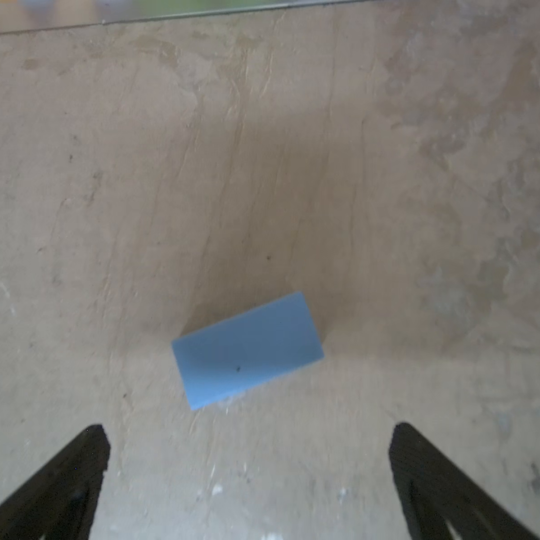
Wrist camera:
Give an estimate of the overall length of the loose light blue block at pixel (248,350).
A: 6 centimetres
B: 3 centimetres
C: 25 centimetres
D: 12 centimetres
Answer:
A
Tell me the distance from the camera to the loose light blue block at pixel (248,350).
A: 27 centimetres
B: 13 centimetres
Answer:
B
